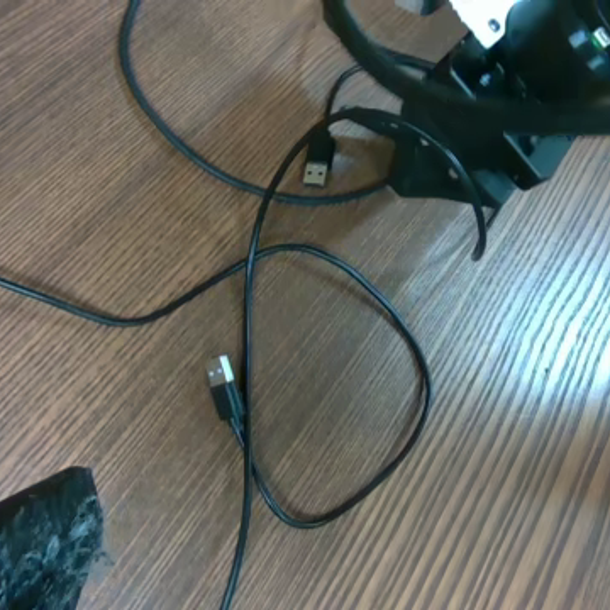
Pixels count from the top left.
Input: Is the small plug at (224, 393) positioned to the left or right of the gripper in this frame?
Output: left
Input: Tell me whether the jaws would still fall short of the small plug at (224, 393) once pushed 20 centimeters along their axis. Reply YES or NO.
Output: NO.
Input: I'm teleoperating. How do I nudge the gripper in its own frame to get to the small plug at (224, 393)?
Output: Left: 6.4 centimeters / down: 7.3 centimeters / forward: 13.5 centimeters.
